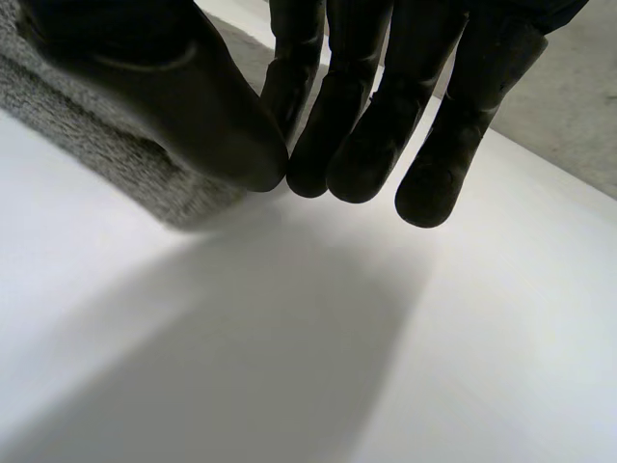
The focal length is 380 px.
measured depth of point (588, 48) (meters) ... 0.50
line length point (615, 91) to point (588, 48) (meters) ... 0.07
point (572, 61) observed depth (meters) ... 0.51
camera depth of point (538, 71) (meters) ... 0.54
